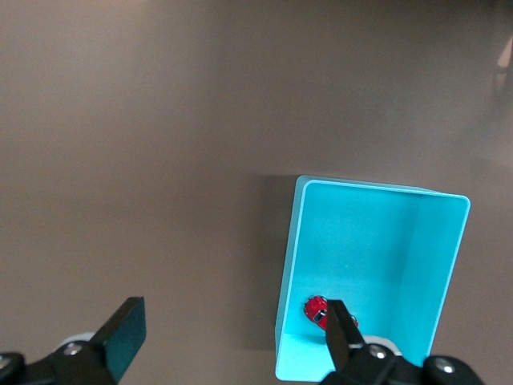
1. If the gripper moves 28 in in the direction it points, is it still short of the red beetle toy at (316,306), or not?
no
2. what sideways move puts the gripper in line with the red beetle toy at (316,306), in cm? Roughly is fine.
right: 12 cm
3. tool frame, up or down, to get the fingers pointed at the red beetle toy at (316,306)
down
